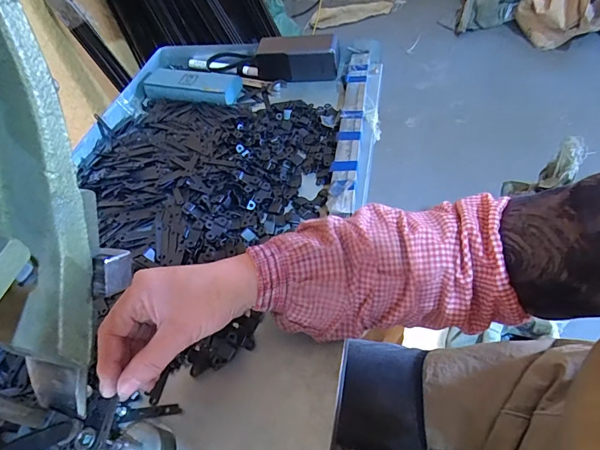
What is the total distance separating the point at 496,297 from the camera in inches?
12.53

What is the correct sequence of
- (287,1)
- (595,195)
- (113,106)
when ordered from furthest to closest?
(287,1)
(113,106)
(595,195)

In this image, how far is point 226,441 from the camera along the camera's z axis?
31.9cm

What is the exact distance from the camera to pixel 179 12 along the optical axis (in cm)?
144.5

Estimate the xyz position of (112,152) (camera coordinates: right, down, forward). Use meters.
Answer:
(-0.265, -0.103, 0.544)

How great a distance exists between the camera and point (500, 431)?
17.52 inches

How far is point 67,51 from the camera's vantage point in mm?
1325

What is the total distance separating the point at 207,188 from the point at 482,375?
42.4 cm

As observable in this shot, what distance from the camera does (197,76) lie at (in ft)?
2.06

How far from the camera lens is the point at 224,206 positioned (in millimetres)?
454

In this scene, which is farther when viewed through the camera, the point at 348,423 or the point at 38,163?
the point at 348,423

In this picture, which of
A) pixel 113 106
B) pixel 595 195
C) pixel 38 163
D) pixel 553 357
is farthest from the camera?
pixel 113 106

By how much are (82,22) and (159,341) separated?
50.86 inches

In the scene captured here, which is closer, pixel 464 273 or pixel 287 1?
pixel 464 273

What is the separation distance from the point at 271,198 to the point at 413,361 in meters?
0.30

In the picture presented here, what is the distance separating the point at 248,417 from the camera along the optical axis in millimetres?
330

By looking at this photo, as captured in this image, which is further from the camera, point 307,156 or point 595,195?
point 307,156

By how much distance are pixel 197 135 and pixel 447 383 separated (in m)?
0.47

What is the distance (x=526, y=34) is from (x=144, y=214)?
7.552 feet

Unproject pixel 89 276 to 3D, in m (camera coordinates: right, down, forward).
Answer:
(-0.105, 0.026, 0.192)

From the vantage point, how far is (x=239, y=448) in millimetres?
315

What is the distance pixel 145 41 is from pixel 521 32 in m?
1.92

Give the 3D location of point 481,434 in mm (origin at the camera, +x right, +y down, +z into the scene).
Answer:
(214, 247, 453)
